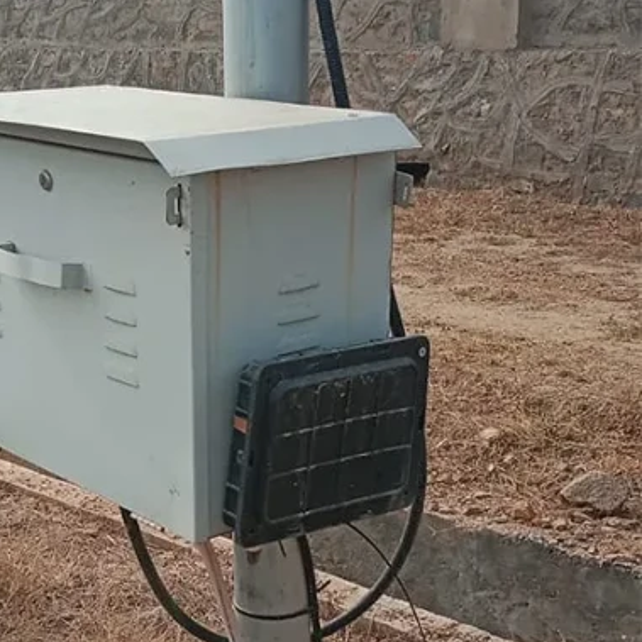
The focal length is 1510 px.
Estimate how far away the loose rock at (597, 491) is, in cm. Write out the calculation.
Opposite edges: (562, 487), (632, 500)
Actual size ≈ 19.0 cm
Size in pixels = √((632 − 562)² + (500 − 487)²) = 71 px
Distance = focal length × actual size ÷ size in pixels = 1510 × 19.0 ÷ 71 = 404.1 cm
